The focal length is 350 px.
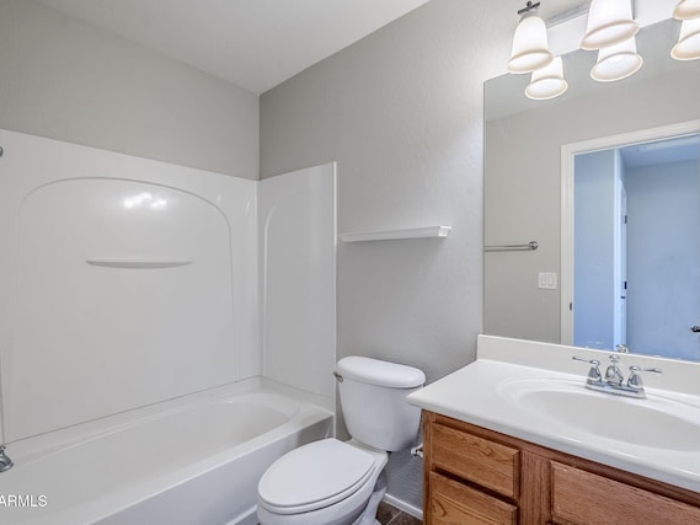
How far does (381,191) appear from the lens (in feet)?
6.14

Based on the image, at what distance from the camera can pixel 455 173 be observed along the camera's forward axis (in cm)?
160

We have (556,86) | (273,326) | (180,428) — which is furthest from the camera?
(273,326)

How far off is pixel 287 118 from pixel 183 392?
1864 millimetres

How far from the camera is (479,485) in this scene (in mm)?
1002

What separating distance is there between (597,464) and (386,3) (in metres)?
1.95

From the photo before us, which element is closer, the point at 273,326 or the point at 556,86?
the point at 556,86

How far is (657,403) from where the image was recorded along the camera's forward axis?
1.04 metres

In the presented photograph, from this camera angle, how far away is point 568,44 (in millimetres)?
1316

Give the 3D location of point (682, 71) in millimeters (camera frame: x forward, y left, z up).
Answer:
(1120, -1056, 607)

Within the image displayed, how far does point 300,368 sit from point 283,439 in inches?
20.3

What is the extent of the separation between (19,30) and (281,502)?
2.30 meters

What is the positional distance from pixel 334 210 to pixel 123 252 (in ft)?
3.84

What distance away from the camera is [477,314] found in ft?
5.04

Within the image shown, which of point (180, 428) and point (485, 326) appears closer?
point (485, 326)

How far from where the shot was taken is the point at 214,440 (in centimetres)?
217

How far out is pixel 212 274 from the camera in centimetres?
230

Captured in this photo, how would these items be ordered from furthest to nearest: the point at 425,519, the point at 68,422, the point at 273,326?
the point at 273,326, the point at 68,422, the point at 425,519

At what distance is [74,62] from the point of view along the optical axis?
1.77 metres

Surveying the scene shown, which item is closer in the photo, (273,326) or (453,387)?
(453,387)

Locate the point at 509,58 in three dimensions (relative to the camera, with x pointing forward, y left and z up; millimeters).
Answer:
(1410, -639, 816)

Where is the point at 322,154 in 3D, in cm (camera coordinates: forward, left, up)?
(216, 16, 66)

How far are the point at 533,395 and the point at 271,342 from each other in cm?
171
